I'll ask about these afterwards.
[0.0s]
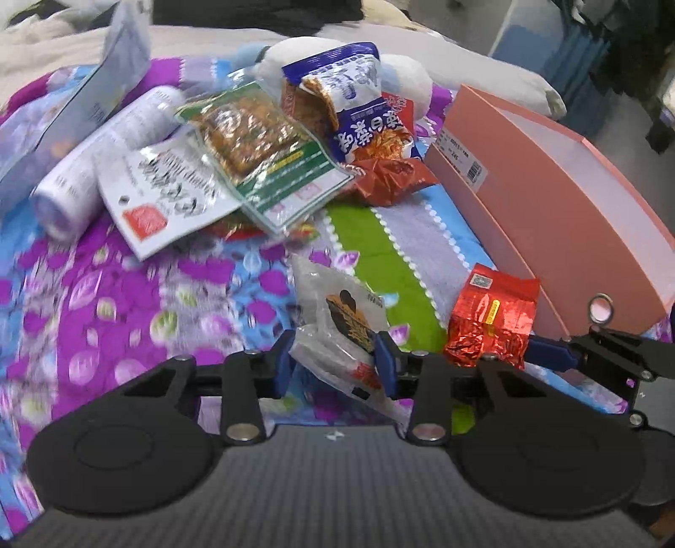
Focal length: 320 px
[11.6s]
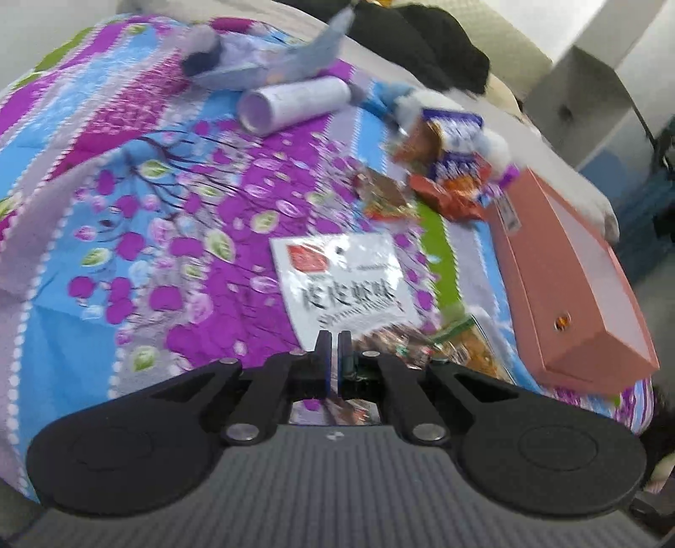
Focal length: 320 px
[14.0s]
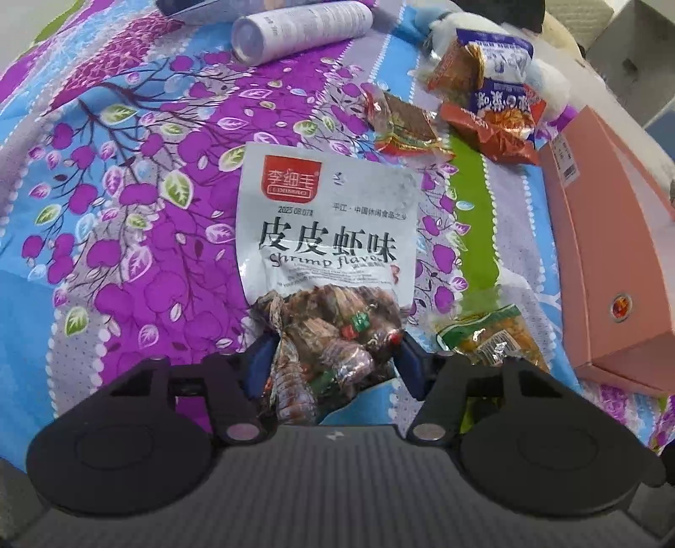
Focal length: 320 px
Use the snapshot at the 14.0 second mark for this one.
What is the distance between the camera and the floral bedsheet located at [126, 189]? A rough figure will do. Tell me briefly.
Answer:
Somewhere near 171 millimeters.
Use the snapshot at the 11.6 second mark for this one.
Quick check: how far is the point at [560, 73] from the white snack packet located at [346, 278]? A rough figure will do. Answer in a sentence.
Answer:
It comes to 2345 millimeters.
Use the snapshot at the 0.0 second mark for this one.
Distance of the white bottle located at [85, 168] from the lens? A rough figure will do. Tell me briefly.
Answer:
About 173 millimeters from the camera.
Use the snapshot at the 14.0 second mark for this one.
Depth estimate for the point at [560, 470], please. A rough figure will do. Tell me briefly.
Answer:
Maybe 39 millimeters.
